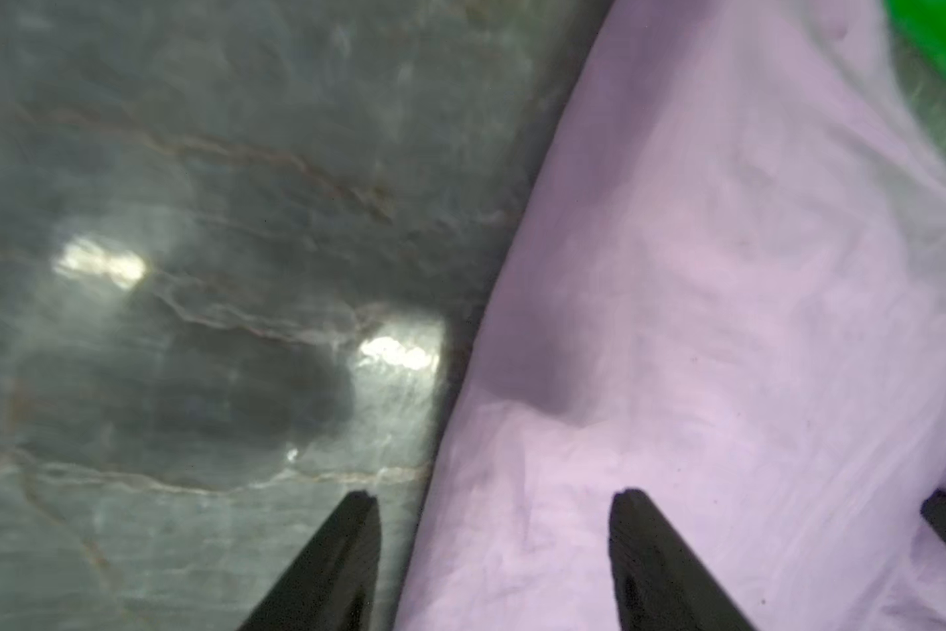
distance, fingertips to the lilac cloth at <771, 342>:
9.6 cm
